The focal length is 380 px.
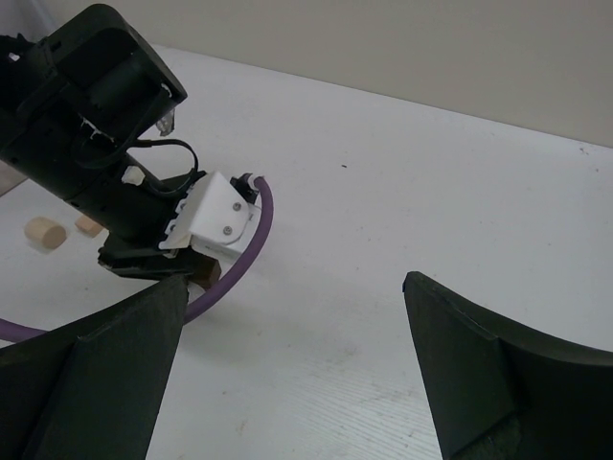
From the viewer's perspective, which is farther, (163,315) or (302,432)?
(302,432)

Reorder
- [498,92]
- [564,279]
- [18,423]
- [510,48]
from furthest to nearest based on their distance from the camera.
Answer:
[498,92], [510,48], [564,279], [18,423]

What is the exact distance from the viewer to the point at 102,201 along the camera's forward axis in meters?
0.267

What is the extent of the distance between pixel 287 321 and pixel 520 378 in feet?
1.080

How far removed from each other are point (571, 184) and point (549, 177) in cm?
2.9

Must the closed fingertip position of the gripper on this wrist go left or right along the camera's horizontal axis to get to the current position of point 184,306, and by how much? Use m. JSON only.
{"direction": "left", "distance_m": 0.043}

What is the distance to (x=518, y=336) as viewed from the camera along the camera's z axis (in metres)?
0.082

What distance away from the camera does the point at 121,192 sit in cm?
27.0

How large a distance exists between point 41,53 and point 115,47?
4.5 cm

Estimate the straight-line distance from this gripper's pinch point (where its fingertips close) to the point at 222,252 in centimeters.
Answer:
12.4

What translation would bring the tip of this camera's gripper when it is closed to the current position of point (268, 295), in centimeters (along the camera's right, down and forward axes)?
(-3.7, 4.8, 25.4)

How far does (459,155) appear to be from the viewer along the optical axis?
0.542 meters

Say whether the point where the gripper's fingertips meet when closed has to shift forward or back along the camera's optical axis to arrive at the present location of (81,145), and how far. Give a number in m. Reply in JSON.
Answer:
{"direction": "forward", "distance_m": 0.094}

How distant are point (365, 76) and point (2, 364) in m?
0.631

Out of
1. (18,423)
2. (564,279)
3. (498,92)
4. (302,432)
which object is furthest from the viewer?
(498,92)

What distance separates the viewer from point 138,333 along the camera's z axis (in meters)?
0.107

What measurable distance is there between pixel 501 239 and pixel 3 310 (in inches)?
21.91

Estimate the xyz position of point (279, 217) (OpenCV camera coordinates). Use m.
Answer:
(-0.036, -0.019, 0.470)

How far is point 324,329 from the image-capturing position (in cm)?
38.1

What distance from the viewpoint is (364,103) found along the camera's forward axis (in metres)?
0.614

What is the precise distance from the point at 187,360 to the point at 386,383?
18.9cm

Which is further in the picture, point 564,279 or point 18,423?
point 564,279

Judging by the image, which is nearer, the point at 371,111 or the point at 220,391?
the point at 220,391

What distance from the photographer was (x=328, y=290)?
40.8cm

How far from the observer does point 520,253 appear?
1.447 feet

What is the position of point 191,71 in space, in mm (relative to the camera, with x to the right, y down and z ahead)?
(-209, -287, 669)

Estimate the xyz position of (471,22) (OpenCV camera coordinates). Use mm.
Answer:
(217, -280, 498)
